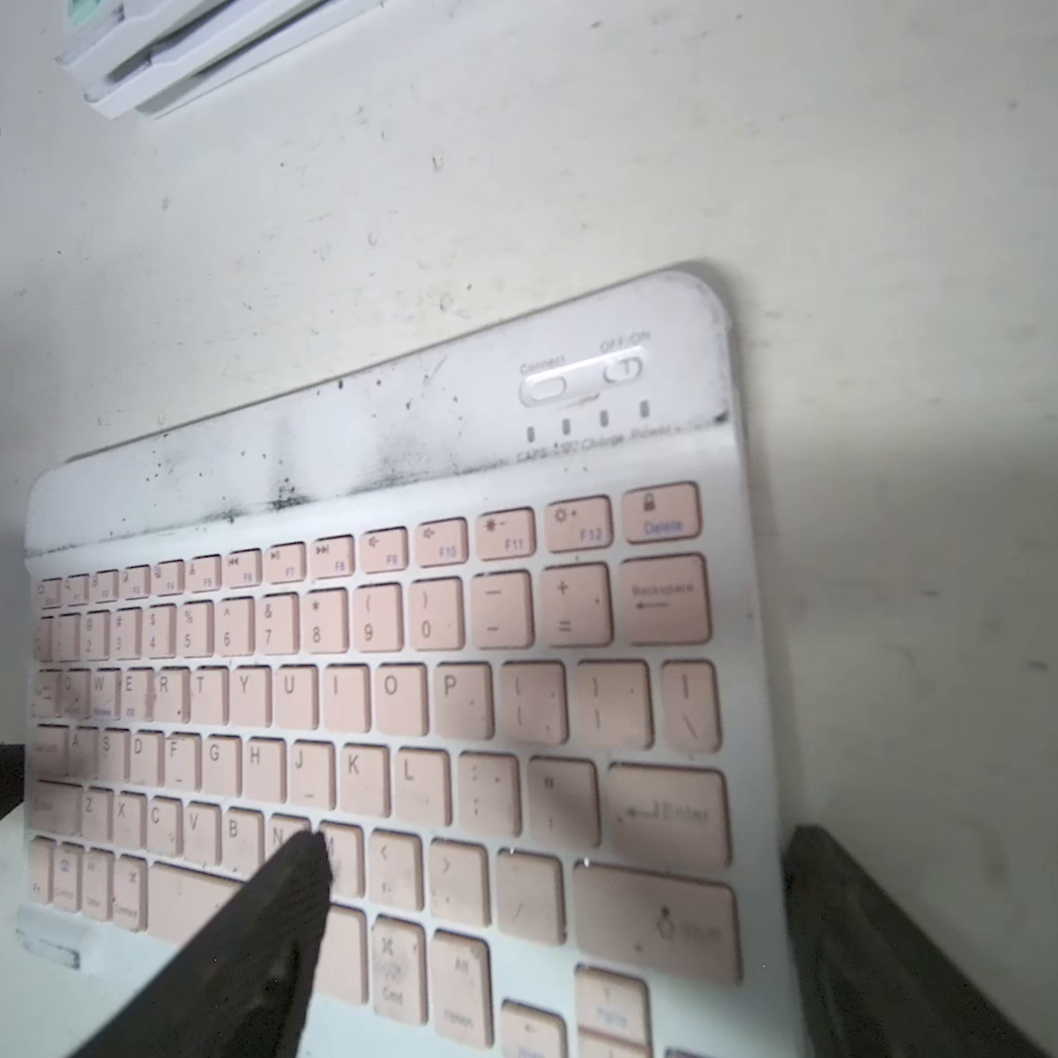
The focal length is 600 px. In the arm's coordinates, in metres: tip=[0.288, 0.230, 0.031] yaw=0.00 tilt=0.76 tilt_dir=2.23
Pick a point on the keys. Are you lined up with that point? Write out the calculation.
Keys: pixel (344, 957)
Going straight down, the gripper lands at: (600, 829)
Offset right in the picture ≈ -0.060 m
Offset up in the picture ≈ -0.035 m
Picture right, in the arm's axes = (cos(yaw), sin(yaw)) = (cos(0.00), sin(0.00)) = (1.000, 0.000)
Picture up, in the arm's axes = (-sin(yaw), cos(yaw)) = (0.000, 1.000)
Move = offset right * picture right + offset up * picture up = -0.060 * (1.000, 0.000) + (-0.035) * (0.000, 1.000) = (-0.060, -0.035) m
Target = tip + move = (0.288, 0.230) + (-0.060, -0.035) = (0.228, 0.195) m
Length of the move = sqrt((-0.060)^2 + (-0.035)^2) = 0.069 m
Lined up (within 0.02 m)? 0.069 >= 0.02, so no
